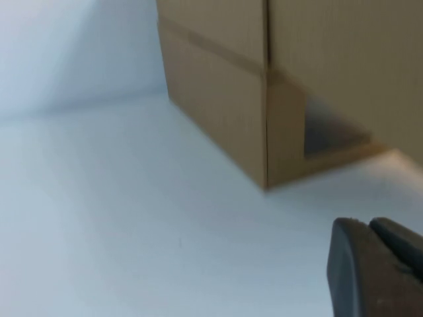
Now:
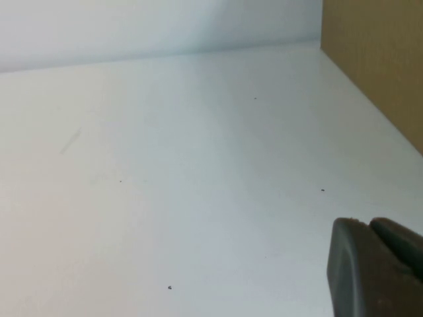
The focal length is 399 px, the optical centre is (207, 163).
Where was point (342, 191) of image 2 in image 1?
[189, 235]
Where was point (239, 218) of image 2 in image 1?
[88, 289]
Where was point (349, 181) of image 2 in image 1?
[195, 223]
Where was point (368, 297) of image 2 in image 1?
on the gripper
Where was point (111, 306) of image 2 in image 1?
out of view
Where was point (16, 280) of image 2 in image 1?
out of view
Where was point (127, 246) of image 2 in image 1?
out of view
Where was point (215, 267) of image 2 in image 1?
out of view
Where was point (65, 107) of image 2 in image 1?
out of view
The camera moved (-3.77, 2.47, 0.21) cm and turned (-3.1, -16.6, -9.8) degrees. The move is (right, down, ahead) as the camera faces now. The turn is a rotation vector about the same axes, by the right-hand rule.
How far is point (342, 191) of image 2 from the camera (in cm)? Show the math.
Same point in image 1: (189, 235)
Lens distortion: small
Without the rotation = (189, 235) rotated by (3.1, 16.6, 9.8) degrees = (295, 220)
Parallax in x = 295 - 342 = -47 px
Pixels from centre = 295 - 207 = 88 px
Depth = (focal length * move right - pixels from centre * move ahead) / parallax = (399 * (-3.77) - 88 * 0.21) / (-47) = (-1504.23 - 18.48) / (-47) = -1522.71 / (-47) = 32.4 cm
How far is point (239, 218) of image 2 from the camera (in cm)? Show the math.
Same point in image 1: (88, 289)
Lens distortion: small
Without the rotation = (88, 289) rotated by (3.1, 16.6, 9.8) degrees = (191, 249)
Parallax in x = 191 - 239 = -48 px
Pixels from centre = 191 - 207 = -16 px
Depth = (focal length * move right - pixels from centre * move ahead) / parallax = (399 * (-3.77) - (-16) * 0.21) / (-48) = (-1504.23 - (-3.36)) / (-48) = -1500.87 / (-48) = 31.3 cm
